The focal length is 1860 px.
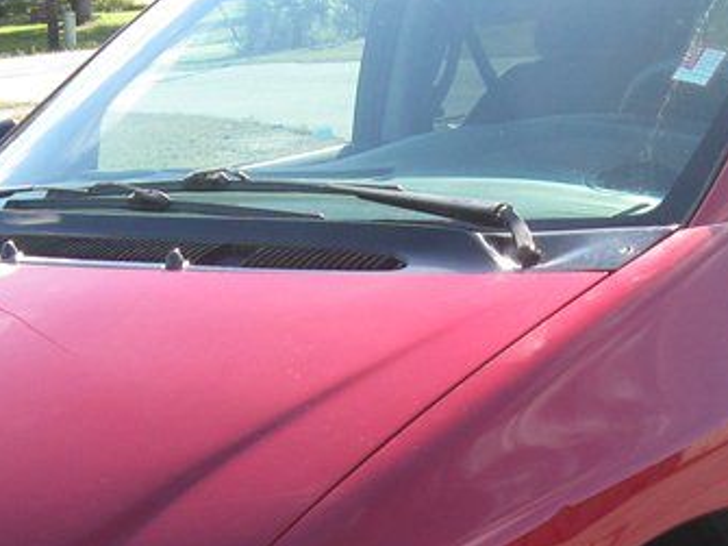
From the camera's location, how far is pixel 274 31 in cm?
396

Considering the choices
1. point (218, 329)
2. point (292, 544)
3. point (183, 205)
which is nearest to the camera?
point (292, 544)

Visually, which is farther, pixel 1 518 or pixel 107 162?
pixel 107 162

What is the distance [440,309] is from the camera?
105 inches

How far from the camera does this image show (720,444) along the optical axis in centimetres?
264

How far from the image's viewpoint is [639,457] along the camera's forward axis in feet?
8.31

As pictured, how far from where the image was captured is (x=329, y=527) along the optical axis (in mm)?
2279

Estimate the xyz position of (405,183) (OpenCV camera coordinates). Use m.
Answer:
(0.07, -0.15, 3.23)

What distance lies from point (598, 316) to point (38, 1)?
2271 inches

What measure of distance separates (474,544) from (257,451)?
1.01 feet

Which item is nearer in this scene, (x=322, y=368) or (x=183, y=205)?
(x=322, y=368)

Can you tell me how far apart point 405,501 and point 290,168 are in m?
1.21

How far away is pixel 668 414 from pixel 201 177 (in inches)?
44.7

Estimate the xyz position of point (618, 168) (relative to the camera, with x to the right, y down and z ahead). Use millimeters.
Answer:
(415, -170, 3031)

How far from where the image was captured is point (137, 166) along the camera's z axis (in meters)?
3.60

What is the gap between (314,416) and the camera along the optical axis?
2454 mm

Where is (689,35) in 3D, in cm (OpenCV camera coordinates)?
(55, -40, 316)

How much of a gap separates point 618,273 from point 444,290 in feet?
0.84

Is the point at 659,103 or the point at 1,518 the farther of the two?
the point at 659,103

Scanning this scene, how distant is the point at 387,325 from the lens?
264cm

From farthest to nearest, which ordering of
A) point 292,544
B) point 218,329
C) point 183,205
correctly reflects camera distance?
point 183,205, point 218,329, point 292,544

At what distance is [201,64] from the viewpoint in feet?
12.9

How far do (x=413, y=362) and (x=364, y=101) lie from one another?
1.29 meters
